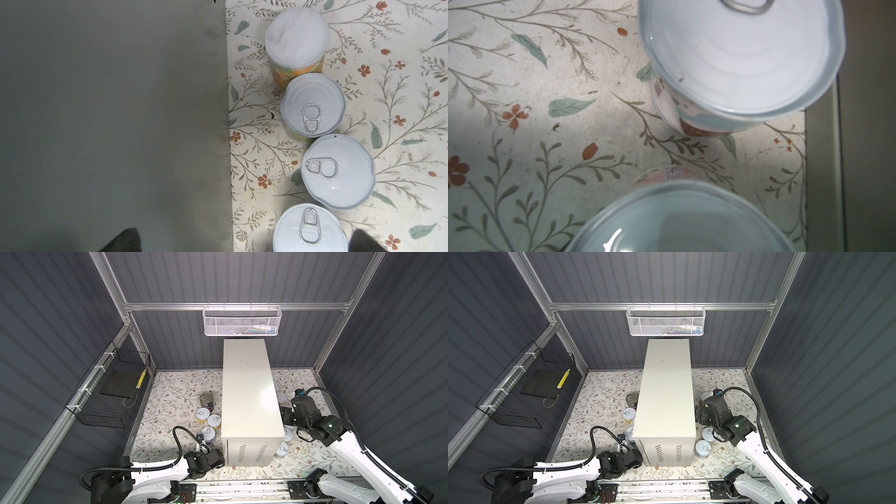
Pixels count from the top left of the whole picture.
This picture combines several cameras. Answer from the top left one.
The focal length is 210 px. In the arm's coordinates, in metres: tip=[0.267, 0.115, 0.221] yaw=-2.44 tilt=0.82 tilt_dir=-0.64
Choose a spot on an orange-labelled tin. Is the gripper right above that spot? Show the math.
Orange-labelled tin: at (296, 39)
Where the gripper would land: (280, 210)
Gap right in the image ≈ 0.039 m
Gap up in the image ≈ 0.182 m
Image right, in the arm's axes = (cos(yaw), sin(yaw)) = (cos(-2.44), sin(-2.44)) = (-0.764, -0.645)
Image up, in the arm's axes = (-sin(yaw), cos(yaw)) = (0.645, -0.764)
Move = gap right × image right + gap up × image up = 0.039 × (-0.764, -0.645) + 0.182 × (0.645, -0.764) = (0.088, -0.164) m
New position = tip + move = (0.267, 0.115) + (0.088, -0.164) = (0.355, -0.049) m
Length of the move = √(0.088² + (-0.164)²) = 0.186 m
Lined up (within 0.02 m)? 0.186 ≥ 0.02, so no
